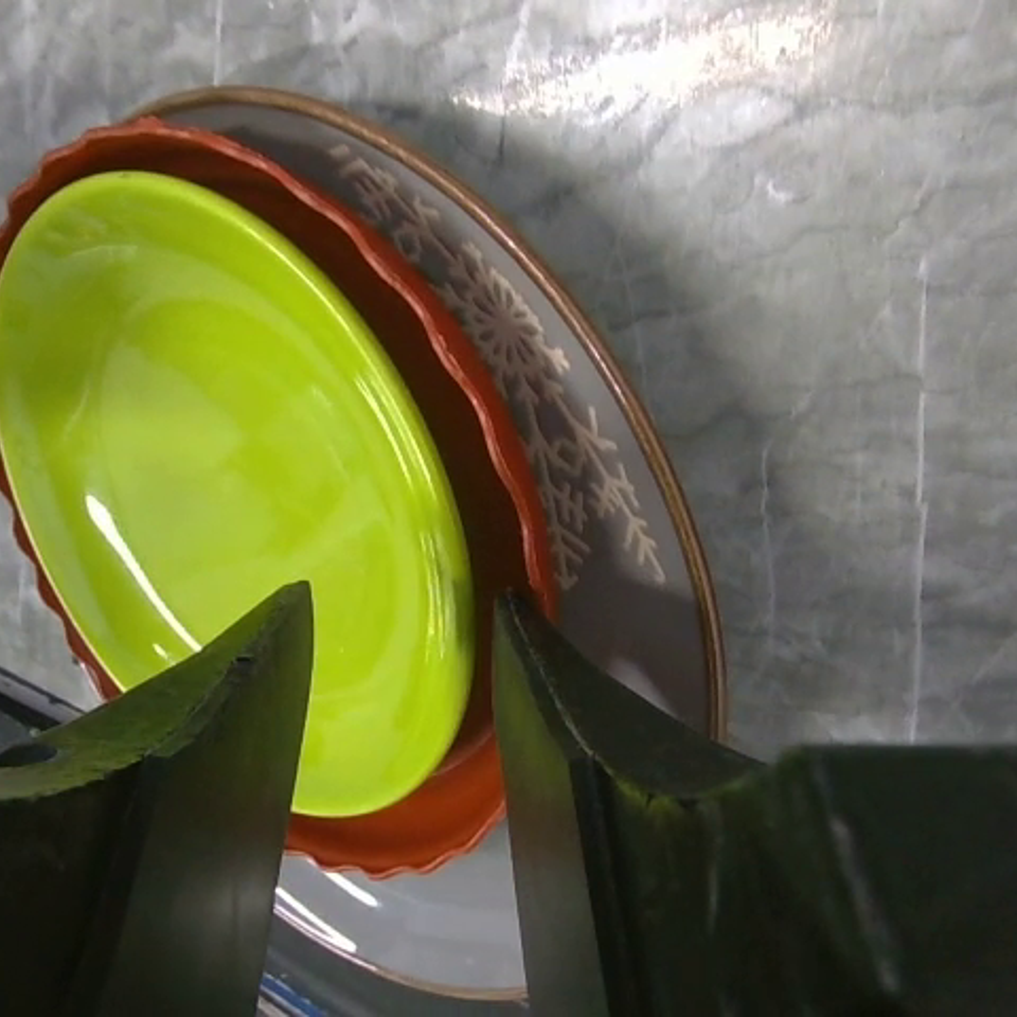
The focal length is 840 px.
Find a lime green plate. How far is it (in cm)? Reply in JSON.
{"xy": [215, 439], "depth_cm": 19.4}
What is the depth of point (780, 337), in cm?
13.0
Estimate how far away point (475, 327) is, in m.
0.14
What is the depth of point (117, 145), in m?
0.16
